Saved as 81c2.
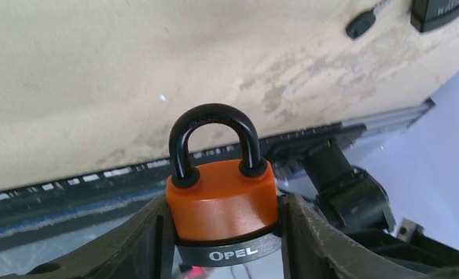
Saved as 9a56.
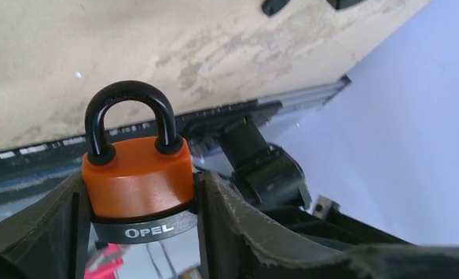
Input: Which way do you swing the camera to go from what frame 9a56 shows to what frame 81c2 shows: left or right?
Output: left
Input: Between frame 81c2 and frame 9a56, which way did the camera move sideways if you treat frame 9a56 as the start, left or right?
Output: left
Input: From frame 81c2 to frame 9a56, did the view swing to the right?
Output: yes
